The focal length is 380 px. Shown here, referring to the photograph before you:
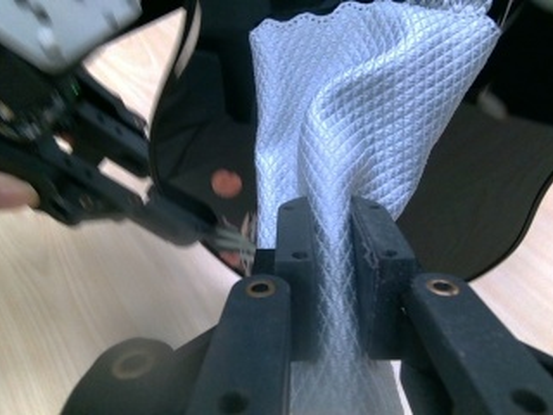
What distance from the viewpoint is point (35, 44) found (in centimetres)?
12.9

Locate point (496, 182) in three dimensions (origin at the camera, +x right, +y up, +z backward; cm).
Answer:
(10.2, 1.2, -16.8)

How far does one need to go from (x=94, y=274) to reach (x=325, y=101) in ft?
0.86

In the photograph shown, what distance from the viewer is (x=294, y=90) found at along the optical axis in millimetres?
114

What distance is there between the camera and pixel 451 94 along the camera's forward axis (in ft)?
0.33

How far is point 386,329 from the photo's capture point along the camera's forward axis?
75 millimetres

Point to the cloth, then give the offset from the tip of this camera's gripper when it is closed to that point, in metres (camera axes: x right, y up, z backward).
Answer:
(362, 121), offset (0.009, 0.030, 0.011)

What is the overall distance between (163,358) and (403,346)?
0.150ft

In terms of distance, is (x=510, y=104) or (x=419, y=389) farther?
(x=510, y=104)

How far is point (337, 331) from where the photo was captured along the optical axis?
8.4 centimetres

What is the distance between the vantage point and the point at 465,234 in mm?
193

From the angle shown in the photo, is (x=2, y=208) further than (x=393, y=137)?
Yes

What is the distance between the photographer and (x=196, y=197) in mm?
201

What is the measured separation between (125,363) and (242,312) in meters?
0.02

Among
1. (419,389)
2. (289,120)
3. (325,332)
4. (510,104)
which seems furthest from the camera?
(510,104)

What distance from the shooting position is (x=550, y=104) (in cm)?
13.9

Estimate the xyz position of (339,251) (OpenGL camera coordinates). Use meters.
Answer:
(0.015, -0.011, -0.089)

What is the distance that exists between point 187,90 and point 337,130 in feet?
0.26
